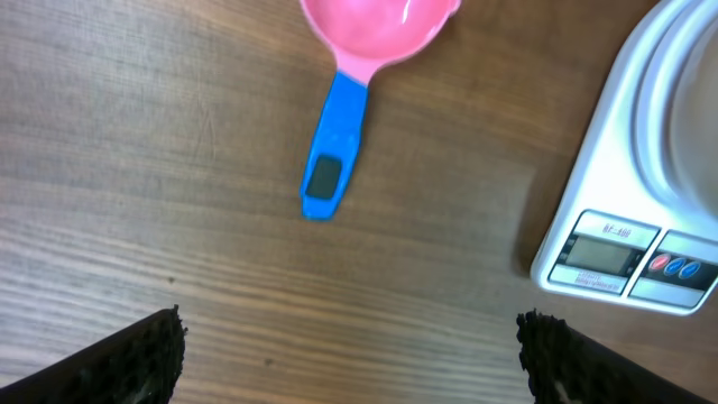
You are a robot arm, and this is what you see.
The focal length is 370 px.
Q1. To get my fingers lined up with the blue handle, which way and how far do I move sideways?
A1. 11 millimetres left.

Q2. Side offset from my fingertips to the pink scoop at [375, 31]?
A2. 9 millimetres right.

Q3. Find the distance between the pink scoop at [375, 31] and the camera.
Options: 46 millimetres | 22 millimetres | 195 millimetres | 95 millimetres
A3. 195 millimetres

Q4. how far is the scale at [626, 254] off the gripper centerline, left or right?
Options: 182 millimetres left | 182 millimetres right
A4. 182 millimetres right

